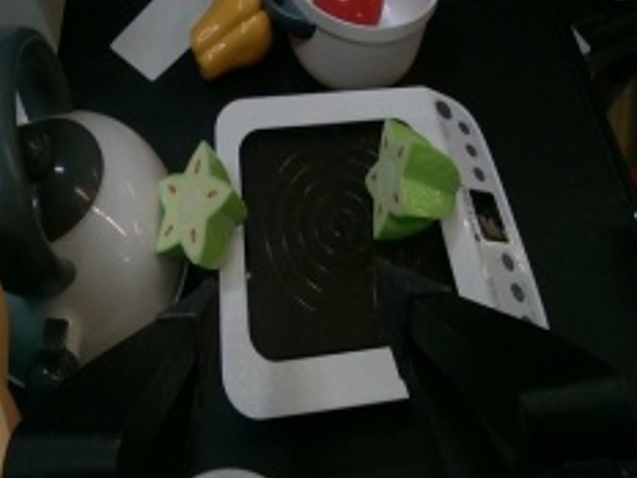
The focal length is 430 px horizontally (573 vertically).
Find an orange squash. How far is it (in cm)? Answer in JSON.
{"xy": [234, 28], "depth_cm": 31.2}
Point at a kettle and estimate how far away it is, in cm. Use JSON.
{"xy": [48, 171], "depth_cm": 19.8}
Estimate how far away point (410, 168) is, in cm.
21.9
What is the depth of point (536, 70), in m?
0.349
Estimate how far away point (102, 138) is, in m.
0.224
